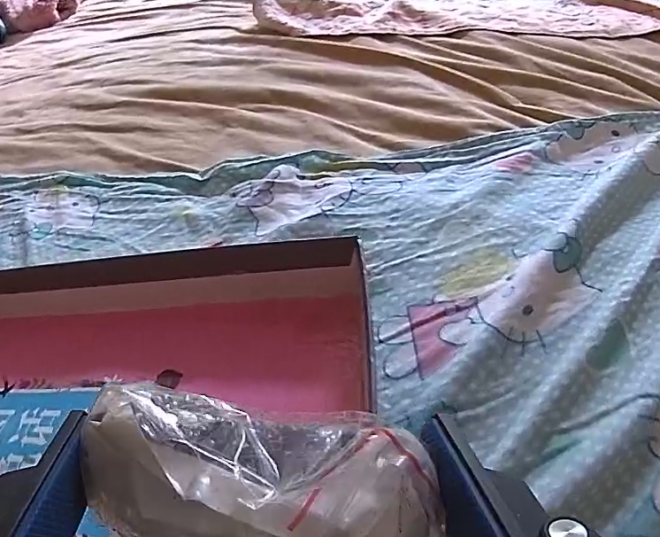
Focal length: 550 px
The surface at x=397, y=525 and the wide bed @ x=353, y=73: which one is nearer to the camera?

Closer: the surface at x=397, y=525

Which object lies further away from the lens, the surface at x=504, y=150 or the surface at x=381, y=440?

The surface at x=504, y=150 is more distant.

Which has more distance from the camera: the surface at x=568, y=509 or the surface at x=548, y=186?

I'd go with the surface at x=548, y=186.

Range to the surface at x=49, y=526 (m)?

That's 0.075 m.

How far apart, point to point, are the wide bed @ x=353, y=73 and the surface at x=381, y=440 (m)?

It's about 0.495 m.

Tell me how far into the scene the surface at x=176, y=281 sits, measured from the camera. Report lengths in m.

The surface at x=176, y=281 sits about 0.293 m away.

